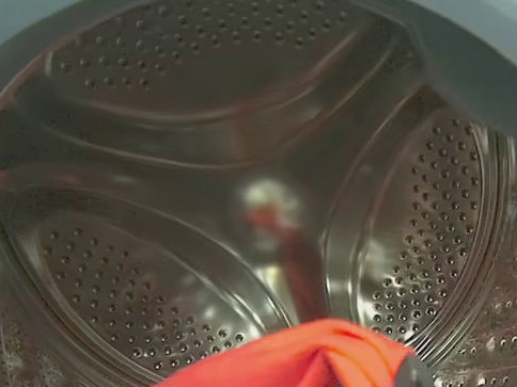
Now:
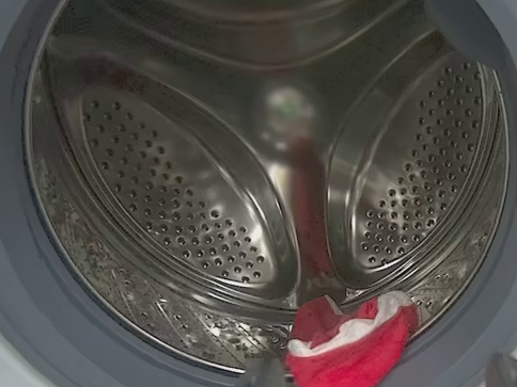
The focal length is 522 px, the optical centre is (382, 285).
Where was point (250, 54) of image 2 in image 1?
[219, 151]
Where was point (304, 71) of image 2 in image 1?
[280, 160]
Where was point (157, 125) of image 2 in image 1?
[127, 244]
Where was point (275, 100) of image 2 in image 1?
[252, 196]
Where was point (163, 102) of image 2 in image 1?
[130, 219]
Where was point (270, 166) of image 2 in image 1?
[258, 266]
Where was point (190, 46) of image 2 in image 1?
[150, 154]
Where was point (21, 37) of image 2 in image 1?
out of view
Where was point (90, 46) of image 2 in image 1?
[37, 174]
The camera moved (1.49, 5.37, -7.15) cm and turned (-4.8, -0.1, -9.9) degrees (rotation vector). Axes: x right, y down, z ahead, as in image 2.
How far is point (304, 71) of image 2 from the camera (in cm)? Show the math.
Match in image 1: (280, 160)
Lens distortion: small
Corrected for the turn = (280, 160) rotated by (4.8, 0.1, 9.9) degrees = (306, 97)
Parallax in y = 97 - 71 = 26 px
Pixels from centre = 97 - 285 = -188 px
Depth = (focal length * move down - pixels from centre * move ahead) / parallax = (522 * 5.37 - (-188) * (-7.15)) / 26 = (2803.14 - 1344.2) / 26 = 1458.94 / 26 = 56.1 cm
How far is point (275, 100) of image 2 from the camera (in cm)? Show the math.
Match in image 1: (252, 196)
Lens distortion: small
Corrected for the turn = (252, 196) rotated by (4.8, 0.1, 9.9) degrees = (272, 129)
Parallax in y = 129 - 100 = 29 px
Pixels from centre = 129 - 285 = -156 px
Depth = (focal length * move down - pixels from centre * move ahead) / parallax = (522 * 5.37 - (-156) * (-7.15)) / 29 = (2803.14 - 1115.4) / 29 = 1687.74 / 29 = 58.2 cm
